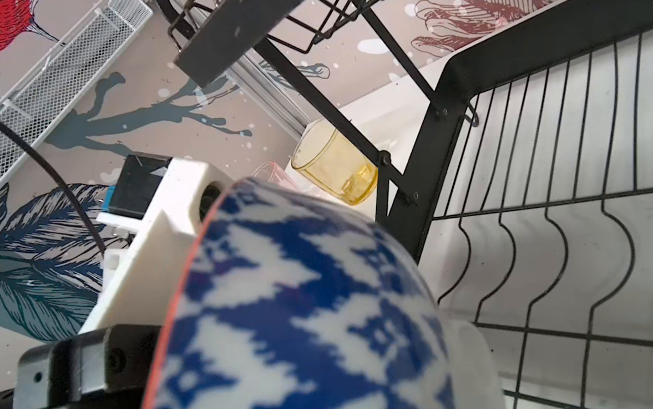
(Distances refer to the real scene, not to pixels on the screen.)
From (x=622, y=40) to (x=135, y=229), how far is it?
1.213 ft

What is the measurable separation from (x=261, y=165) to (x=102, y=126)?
27.9 cm

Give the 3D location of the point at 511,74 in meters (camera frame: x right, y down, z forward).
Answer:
(0.185, -0.120, 0.360)

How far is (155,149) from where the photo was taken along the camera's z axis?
0.690 m

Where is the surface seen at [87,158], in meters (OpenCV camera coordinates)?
(-0.367, -0.065, 0.631)

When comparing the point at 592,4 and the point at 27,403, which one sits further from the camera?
the point at 592,4

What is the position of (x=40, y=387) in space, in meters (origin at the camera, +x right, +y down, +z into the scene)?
(-0.087, 0.053, 0.121)

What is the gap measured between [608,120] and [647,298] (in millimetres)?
133

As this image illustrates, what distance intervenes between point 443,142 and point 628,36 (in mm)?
165

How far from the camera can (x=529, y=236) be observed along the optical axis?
0.824 feet

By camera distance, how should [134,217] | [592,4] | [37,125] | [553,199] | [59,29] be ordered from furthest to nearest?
[59,29] → [37,125] → [592,4] → [553,199] → [134,217]

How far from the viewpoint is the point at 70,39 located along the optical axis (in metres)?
0.585

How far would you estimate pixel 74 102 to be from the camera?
0.541 m

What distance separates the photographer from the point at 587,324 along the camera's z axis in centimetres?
19.6

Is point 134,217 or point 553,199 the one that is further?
point 553,199

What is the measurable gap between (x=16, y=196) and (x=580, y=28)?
0.710m

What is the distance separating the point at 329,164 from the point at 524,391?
30.2cm

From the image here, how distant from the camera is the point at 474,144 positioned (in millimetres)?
352

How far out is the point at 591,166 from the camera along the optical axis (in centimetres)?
24.6

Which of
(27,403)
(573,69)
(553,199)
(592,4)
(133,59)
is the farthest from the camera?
(133,59)

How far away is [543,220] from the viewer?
25.0 centimetres

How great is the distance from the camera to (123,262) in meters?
0.163
